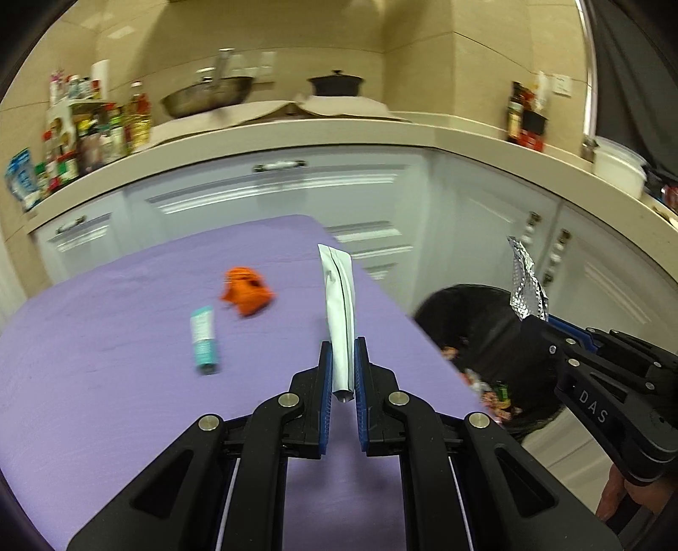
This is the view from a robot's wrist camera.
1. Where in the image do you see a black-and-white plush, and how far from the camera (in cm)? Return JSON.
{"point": null, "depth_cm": null}
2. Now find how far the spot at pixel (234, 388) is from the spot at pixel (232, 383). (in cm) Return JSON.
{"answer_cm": 0.5}
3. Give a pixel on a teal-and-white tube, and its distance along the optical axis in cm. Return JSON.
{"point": [204, 339], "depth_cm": 20.7}
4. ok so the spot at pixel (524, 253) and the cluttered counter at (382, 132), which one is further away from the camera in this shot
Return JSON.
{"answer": "cluttered counter at (382, 132)"}
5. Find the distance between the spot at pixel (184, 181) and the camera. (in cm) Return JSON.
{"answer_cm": 47.5}
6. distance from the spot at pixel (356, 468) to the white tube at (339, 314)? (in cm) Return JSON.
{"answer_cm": 10.4}
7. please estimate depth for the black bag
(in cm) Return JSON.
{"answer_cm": 43.4}
